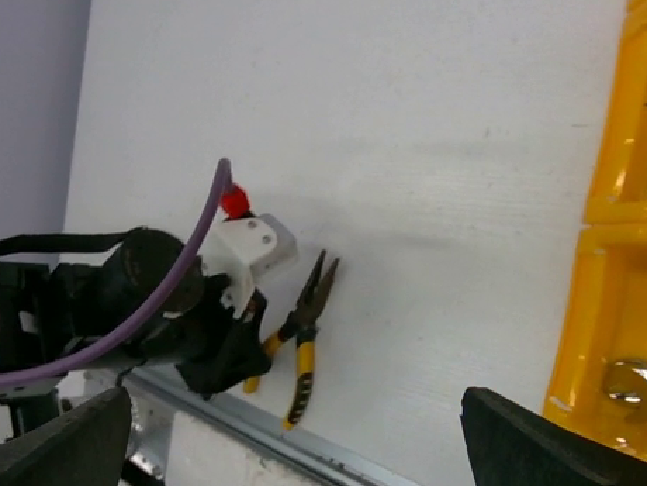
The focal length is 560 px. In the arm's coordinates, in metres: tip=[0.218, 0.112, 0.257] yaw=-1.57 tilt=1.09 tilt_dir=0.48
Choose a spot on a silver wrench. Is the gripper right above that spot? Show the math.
Silver wrench: at (646, 389)
Where the gripper would land: (560, 368)
Error right in the picture ≈ 0.038 m
Error up in the picture ≈ -0.013 m
Picture right, in the arm's axes = (cos(yaw), sin(yaw)) = (cos(-1.57), sin(-1.57)) = (0.001, -1.000)
Picture up, in the arm's axes = (-sin(yaw), cos(yaw)) = (1.000, 0.001)
Move = error right × picture right + error up × picture up = 0.038 × (0.001, -1.000) + (-0.013) × (1.000, 0.001) = (-0.013, -0.038) m
Target = tip + move = (0.218, 0.112) + (-0.013, -0.038) = (0.205, 0.074) m
Distance to move = √((-0.013)² + (-0.038)²) = 0.040 m
Lined up (within 0.02 m)? 0.040 ≥ 0.02, so no
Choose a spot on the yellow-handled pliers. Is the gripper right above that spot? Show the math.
Yellow-handled pliers: at (298, 326)
Where the gripper would land: (560, 368)
Error right in the picture ≈ -0.225 m
Error up in the picture ≈ 0.033 m
Picture right, in the arm's axes = (cos(yaw), sin(yaw)) = (cos(-1.57), sin(-1.57)) = (0.001, -1.000)
Picture up, in the arm's axes = (-sin(yaw), cos(yaw)) = (1.000, 0.001)
Move = error right × picture right + error up × picture up = -0.225 × (0.001, -1.000) + 0.033 × (1.000, 0.001) = (0.033, 0.225) m
Target = tip + move = (0.218, 0.112) + (0.033, 0.225) = (0.251, 0.337) m
Distance to move = √(0.033² + 0.225²) = 0.227 m
Lined up (within 0.02 m)? 0.227 ≥ 0.02, so no
